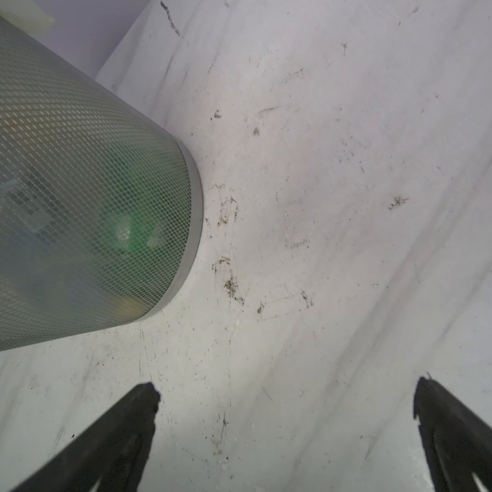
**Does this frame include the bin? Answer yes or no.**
Yes

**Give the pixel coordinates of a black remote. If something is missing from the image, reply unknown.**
unknown

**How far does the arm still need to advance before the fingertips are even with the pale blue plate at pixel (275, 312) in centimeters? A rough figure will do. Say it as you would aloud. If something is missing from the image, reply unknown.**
unknown

